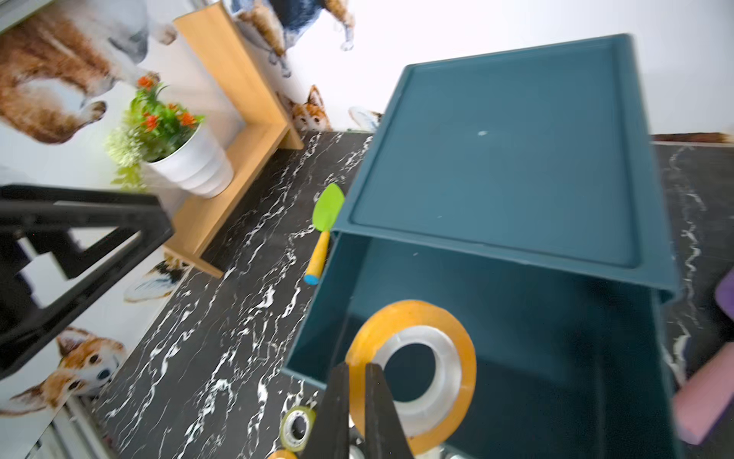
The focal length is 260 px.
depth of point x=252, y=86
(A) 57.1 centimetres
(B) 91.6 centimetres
(A) 57.1 centimetres
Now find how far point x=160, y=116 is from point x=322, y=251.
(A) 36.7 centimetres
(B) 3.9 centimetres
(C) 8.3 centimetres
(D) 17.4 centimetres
(A) 36.7 centimetres
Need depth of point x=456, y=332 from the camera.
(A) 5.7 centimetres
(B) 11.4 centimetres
(B) 11.4 centimetres
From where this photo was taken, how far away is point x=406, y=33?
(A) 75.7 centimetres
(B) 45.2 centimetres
(B) 45.2 centimetres
